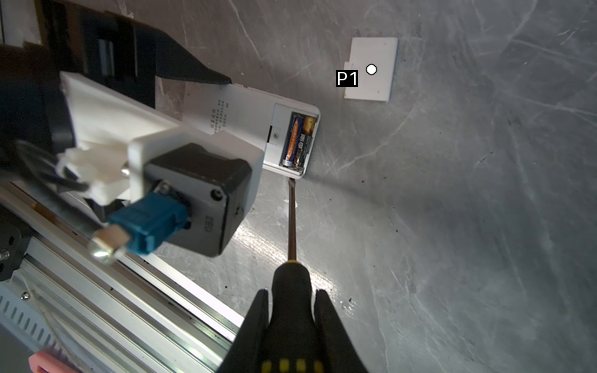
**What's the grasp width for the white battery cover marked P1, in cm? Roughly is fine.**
4

